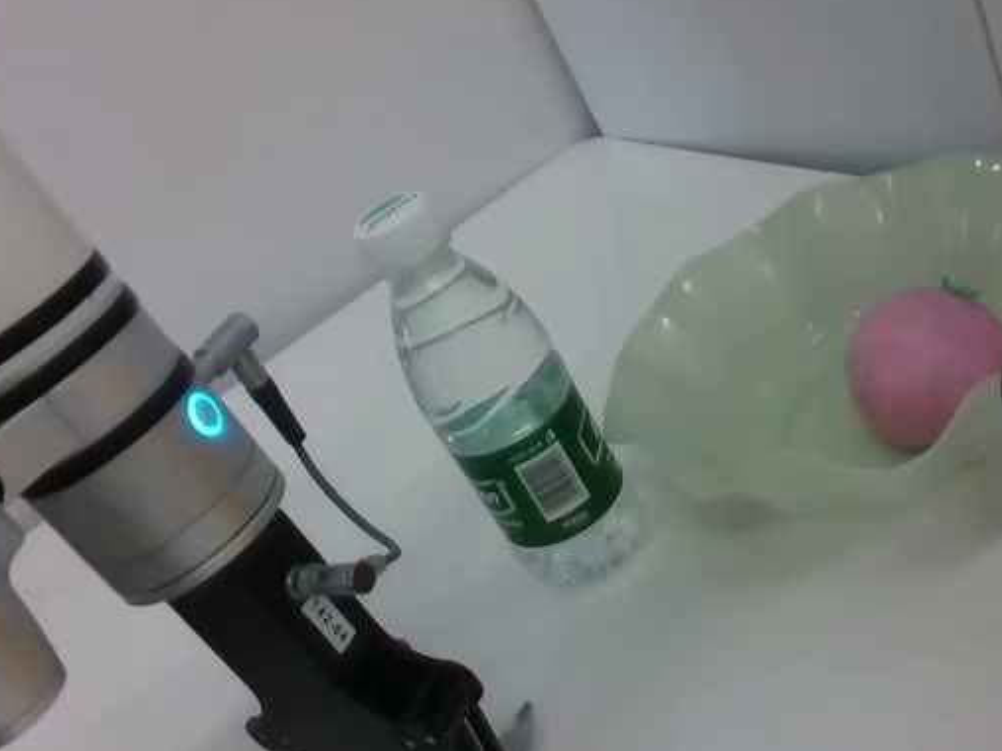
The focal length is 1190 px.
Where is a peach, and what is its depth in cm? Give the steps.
Pixel: (929, 368)
Endpoints: (864, 418), (975, 297)
Size in pixels = √((975 − 864)² + (418 − 297)²) = 164 px
Actual size ≈ 6.2 cm
Depth = focal length × actual size / size in pixels = 1190 × 6.2 / 164 = 45.0 cm
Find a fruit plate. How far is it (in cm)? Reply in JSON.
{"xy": [734, 402], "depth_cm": 54.9}
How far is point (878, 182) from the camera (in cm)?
56.0
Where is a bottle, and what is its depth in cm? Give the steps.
Pixel: (499, 419)
Endpoints: (382, 202), (603, 571)
Size in pixels = √((603 − 382)² + (571 − 202)²) = 430 px
Actual size ≈ 17.8 cm
Depth = focal length × actual size / size in pixels = 1190 × 17.8 / 430 = 49.3 cm
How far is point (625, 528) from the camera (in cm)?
51.2
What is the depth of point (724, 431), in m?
0.536
